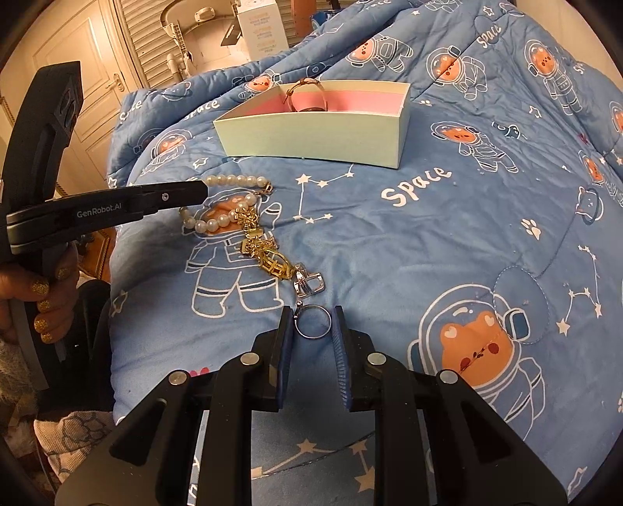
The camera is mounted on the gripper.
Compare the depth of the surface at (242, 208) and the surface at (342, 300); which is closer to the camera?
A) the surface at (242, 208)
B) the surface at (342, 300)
B
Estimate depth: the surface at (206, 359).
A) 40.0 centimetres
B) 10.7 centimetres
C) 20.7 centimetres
B
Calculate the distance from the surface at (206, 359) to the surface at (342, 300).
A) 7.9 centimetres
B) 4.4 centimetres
A
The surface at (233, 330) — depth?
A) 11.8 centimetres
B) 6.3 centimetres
A
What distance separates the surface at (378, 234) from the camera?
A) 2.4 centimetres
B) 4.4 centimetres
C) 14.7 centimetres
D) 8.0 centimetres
C
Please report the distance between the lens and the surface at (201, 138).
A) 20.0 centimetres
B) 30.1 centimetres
B
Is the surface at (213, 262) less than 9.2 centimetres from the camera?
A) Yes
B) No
B
